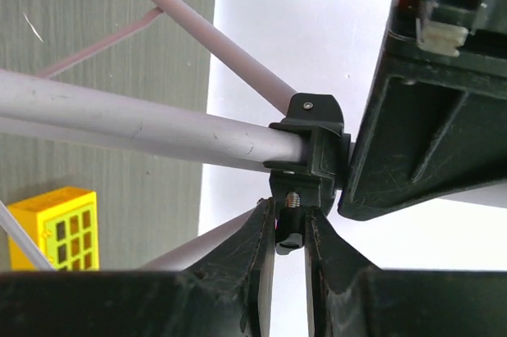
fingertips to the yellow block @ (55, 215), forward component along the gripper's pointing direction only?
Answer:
About 74 millimetres.
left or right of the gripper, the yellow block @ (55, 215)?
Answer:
Left.
